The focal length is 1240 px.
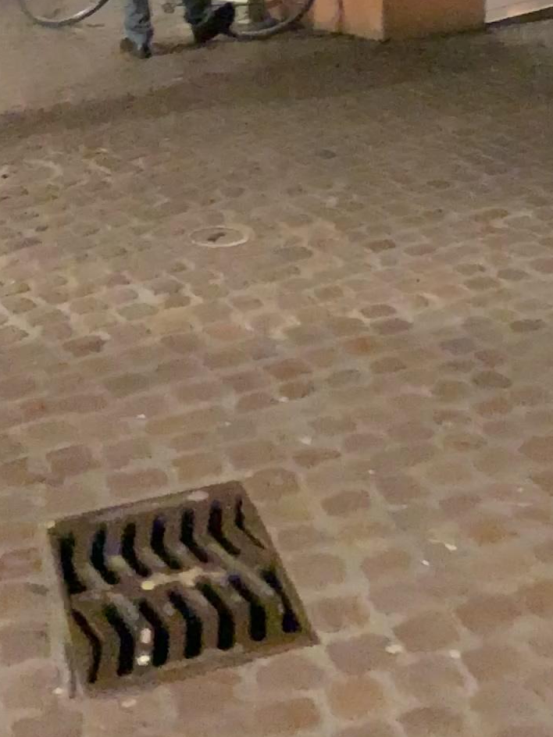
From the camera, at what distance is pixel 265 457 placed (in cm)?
257

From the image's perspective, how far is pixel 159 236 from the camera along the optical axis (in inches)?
147

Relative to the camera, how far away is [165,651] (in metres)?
2.05

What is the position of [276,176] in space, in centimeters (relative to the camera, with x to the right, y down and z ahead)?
(0, -65, 421)

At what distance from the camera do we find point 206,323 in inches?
124

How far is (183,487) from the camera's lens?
249 centimetres

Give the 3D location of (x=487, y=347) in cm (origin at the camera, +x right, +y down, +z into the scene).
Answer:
(51, -5, 298)

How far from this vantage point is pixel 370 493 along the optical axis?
2432mm

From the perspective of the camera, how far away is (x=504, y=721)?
1.83 metres

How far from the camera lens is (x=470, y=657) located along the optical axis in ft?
6.47

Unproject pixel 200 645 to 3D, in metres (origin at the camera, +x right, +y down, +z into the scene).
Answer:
(-0.12, 0.45, 2.05)

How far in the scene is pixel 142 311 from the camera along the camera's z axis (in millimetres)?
3230
